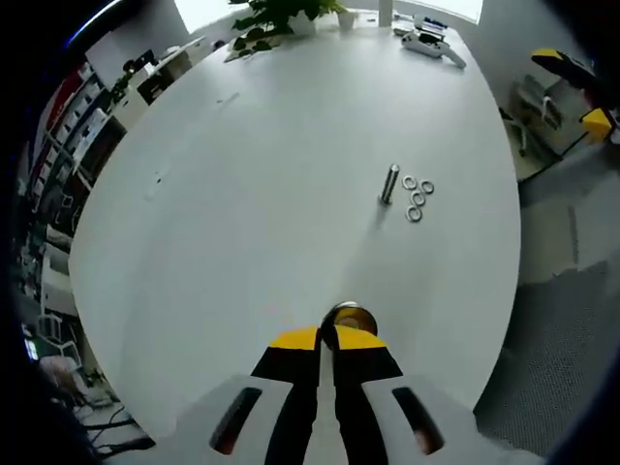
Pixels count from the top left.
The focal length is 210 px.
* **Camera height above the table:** 0.204 m
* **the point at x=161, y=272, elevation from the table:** 0.000 m
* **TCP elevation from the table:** 0.071 m
